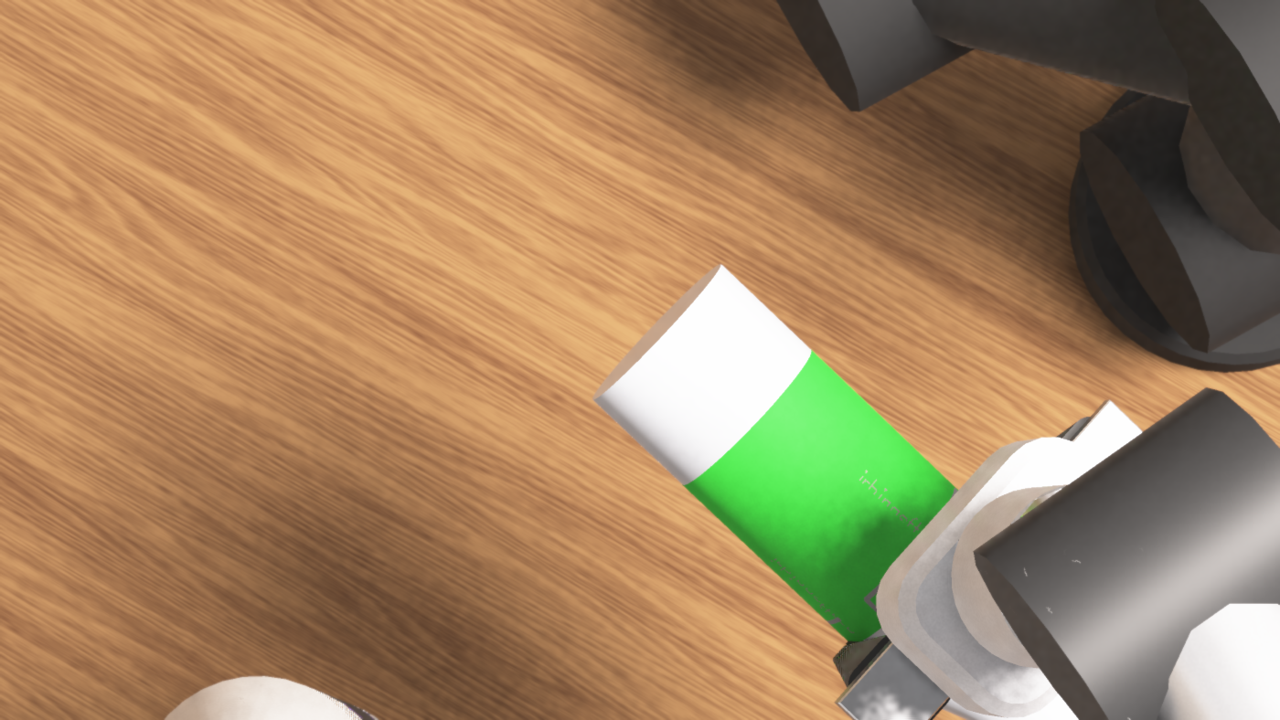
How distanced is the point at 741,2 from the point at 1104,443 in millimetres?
544

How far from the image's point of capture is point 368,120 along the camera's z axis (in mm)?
1590

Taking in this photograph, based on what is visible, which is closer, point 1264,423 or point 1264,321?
point 1264,321

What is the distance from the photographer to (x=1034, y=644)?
935 millimetres

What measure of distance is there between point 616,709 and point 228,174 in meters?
0.284

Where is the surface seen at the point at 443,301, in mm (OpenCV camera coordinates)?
(-84, -25, 1580)

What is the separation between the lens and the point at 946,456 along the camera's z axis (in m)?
1.571

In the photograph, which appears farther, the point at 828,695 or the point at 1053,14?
the point at 828,695

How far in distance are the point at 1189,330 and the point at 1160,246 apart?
4.8 cm

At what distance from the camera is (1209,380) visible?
1574 mm

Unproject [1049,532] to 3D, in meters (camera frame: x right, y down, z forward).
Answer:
(0.101, 0.042, 0.909)

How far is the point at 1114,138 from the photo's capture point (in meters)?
1.450

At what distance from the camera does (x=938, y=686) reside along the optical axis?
107.5 centimetres

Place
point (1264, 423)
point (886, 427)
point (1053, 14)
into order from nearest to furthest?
point (886, 427)
point (1053, 14)
point (1264, 423)

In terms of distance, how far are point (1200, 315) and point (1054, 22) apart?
0.601 ft

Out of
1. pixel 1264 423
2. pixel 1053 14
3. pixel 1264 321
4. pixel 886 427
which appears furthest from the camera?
pixel 1264 423

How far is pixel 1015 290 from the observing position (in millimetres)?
1579

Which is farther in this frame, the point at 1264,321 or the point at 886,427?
the point at 1264,321

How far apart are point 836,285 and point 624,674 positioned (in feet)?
0.621

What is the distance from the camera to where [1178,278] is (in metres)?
1.448

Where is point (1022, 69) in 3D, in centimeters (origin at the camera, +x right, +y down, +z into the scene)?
(16.5, -12.5, 159.2)

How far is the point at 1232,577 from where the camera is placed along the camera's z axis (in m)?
0.894

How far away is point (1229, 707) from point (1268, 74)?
34.7 cm
